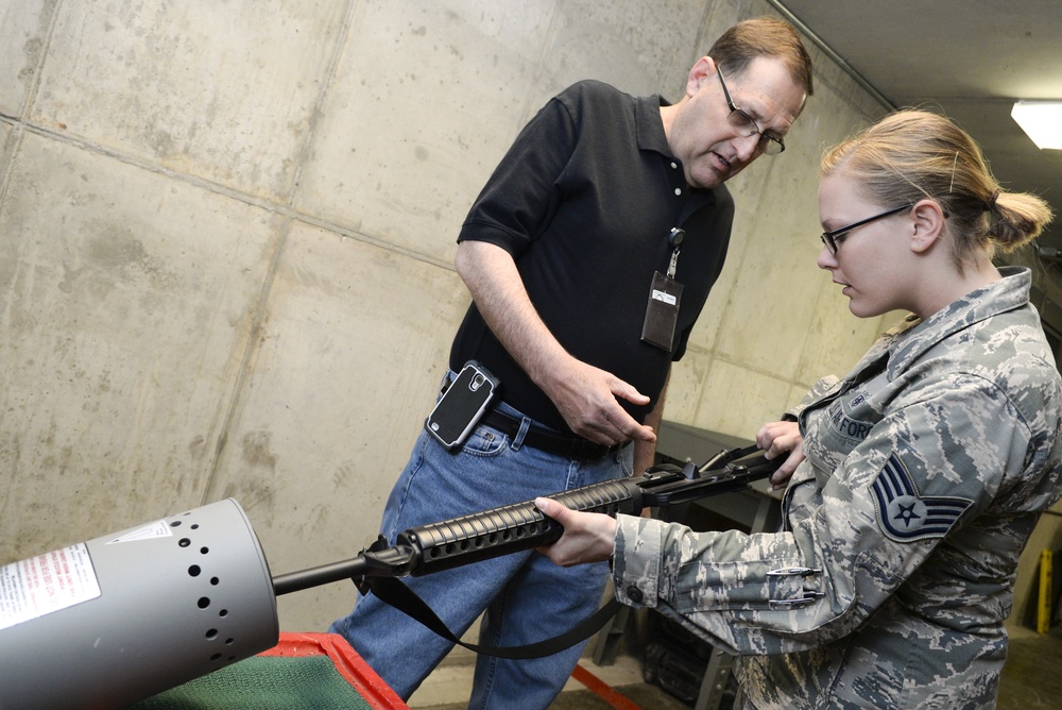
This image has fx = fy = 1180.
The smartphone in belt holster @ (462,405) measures 0.2 ft across.
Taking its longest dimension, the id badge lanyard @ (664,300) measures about 0.6 ft.
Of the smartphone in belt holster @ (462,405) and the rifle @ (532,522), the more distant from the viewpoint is the smartphone in belt holster.
